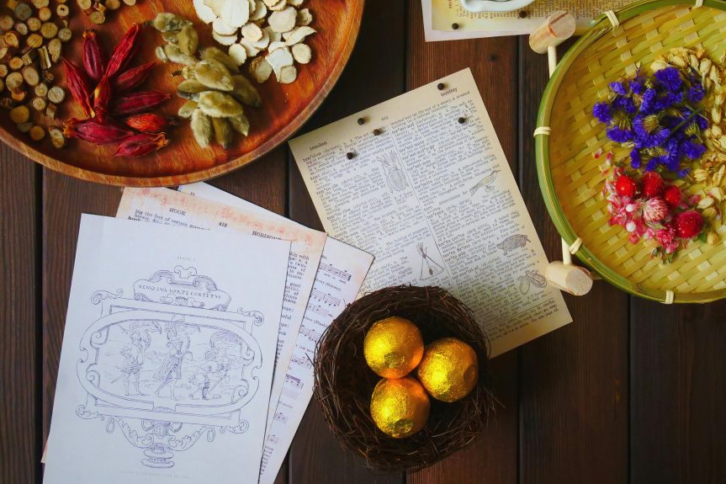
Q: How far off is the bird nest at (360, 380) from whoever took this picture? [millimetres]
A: about 472 mm
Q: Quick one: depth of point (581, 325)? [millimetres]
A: about 528 mm
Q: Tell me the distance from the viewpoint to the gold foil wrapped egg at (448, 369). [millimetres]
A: about 440 mm
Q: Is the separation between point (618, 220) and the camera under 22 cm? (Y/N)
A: N
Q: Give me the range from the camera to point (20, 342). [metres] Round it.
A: about 0.51 m
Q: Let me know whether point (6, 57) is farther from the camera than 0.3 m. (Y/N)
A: Y
